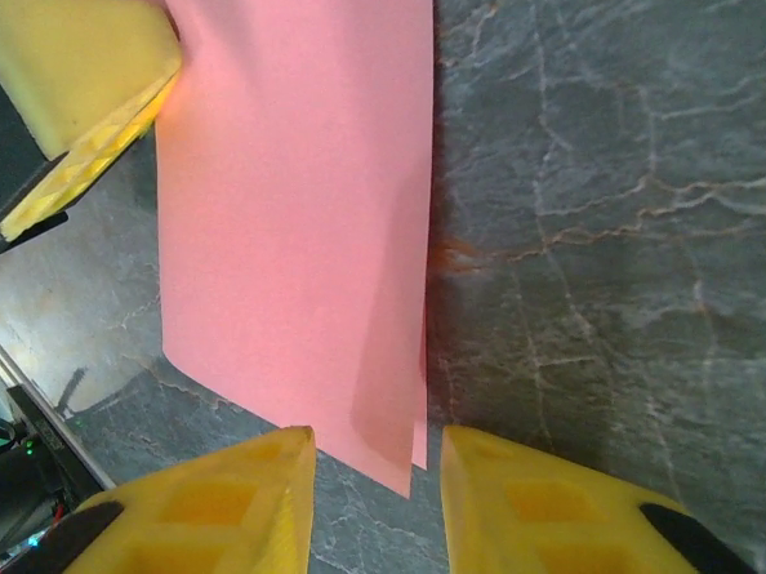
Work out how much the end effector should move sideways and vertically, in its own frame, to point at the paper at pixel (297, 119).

You'd move 1.7cm left and 5.3cm up.

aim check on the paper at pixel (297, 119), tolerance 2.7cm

No.

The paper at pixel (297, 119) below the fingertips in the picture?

No.

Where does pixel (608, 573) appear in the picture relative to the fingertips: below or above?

In the picture, pixel (608, 573) is below the fingertips.

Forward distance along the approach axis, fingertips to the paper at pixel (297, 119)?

Roughly 3.6cm ahead of the tips.

